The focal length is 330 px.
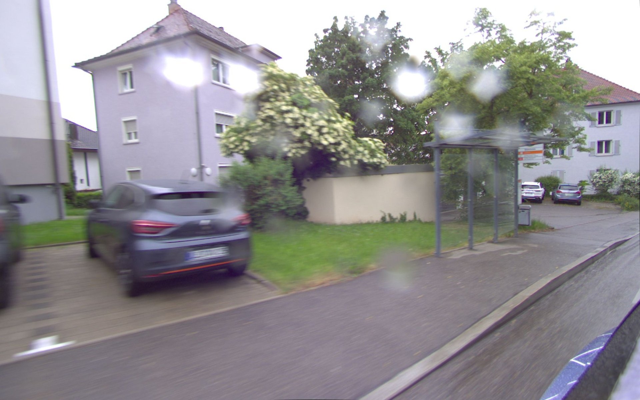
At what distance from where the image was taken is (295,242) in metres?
6.81

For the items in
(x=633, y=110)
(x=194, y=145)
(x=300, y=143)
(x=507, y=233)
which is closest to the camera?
(x=300, y=143)

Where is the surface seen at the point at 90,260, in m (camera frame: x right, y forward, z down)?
(-3.98, 5.86, 1.10)

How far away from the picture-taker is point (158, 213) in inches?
161

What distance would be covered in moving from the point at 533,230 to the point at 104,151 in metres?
22.3

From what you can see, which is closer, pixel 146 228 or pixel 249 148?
pixel 146 228

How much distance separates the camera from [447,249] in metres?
7.41

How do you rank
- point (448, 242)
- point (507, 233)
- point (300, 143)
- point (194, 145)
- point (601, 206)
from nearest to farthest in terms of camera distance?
point (448, 242) < point (300, 143) < point (507, 233) < point (194, 145) < point (601, 206)

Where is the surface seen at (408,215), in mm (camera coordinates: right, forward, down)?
(3522, 12545, 705)

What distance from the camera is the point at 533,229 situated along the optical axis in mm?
11193

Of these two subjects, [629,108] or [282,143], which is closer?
[282,143]

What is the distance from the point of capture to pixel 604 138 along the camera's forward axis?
32176 mm

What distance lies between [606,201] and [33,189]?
36.9 m

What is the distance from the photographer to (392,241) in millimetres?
7295

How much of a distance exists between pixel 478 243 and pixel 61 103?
1388 centimetres

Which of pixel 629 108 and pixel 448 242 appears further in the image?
pixel 629 108

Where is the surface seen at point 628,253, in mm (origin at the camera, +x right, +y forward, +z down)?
(7996, 8461, 1411)

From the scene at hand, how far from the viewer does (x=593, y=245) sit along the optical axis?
8.52 meters

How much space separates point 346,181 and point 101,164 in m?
17.1

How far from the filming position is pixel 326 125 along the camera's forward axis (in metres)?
9.30

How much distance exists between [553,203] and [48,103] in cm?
3168

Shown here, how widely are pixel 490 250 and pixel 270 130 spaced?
6349 millimetres

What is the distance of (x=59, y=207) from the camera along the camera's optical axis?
11.5m
